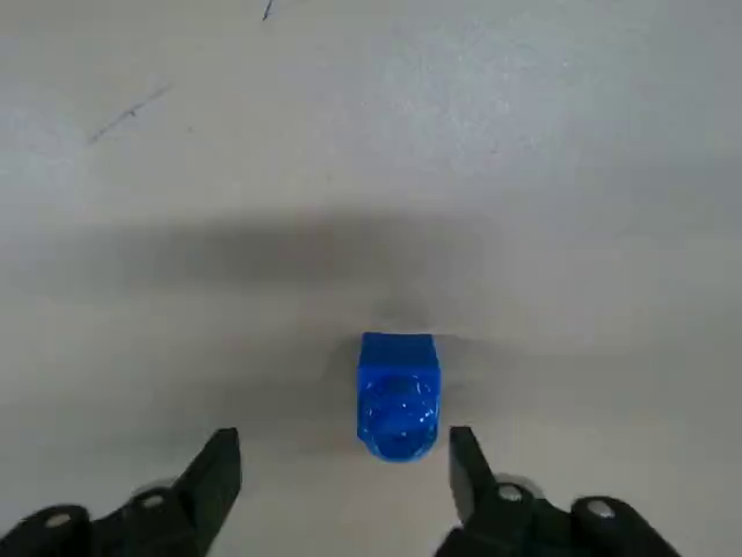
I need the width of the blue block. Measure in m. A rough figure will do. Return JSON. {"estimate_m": 0.03}
